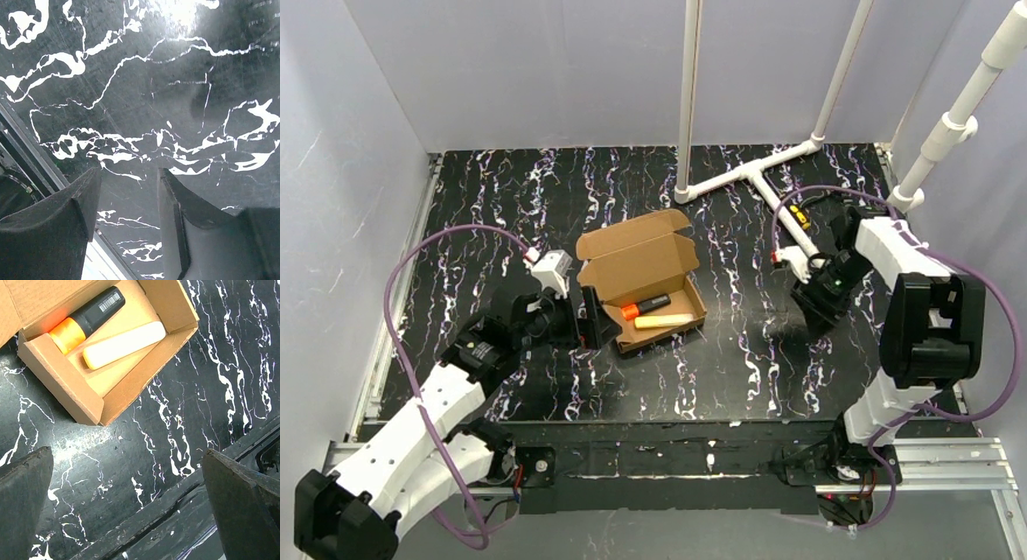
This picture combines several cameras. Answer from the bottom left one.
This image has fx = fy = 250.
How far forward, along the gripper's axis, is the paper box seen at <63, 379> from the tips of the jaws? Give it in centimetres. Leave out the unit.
8.1
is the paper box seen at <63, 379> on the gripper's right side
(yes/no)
No
